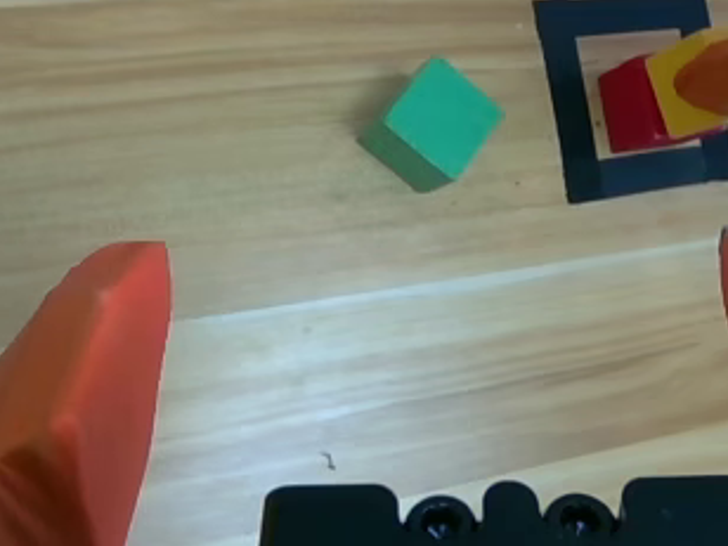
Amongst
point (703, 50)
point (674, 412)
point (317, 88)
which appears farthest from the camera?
point (674, 412)

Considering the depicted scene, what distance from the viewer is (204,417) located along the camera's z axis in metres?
0.394

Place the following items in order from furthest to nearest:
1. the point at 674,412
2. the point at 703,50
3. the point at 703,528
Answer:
1. the point at 674,412
2. the point at 703,50
3. the point at 703,528

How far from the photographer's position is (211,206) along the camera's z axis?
40.0cm

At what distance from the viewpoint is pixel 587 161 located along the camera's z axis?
1.483 feet

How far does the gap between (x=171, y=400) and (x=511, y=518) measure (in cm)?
32.7

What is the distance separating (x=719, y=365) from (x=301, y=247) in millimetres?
221

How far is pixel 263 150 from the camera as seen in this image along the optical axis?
408mm

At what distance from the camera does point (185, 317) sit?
0.394 metres

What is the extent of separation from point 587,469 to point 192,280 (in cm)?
20.3

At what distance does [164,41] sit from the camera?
400 millimetres

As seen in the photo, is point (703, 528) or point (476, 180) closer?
point (703, 528)

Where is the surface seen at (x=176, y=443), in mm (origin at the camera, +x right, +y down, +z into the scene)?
(-77, 70, 390)

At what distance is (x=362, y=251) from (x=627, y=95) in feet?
0.484

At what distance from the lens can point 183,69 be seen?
40.1cm

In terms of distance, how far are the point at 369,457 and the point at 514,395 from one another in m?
0.074

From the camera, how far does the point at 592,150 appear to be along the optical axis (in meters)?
0.453

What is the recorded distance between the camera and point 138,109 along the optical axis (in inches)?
15.55

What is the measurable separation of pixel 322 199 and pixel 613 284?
15.0 cm

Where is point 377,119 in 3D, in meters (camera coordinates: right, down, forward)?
(0.006, -0.065, 0.388)

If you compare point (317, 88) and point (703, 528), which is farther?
point (317, 88)

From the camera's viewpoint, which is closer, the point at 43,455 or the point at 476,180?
the point at 43,455

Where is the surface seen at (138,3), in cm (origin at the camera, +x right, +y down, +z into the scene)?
(-9.7, -11.7, 39.8)
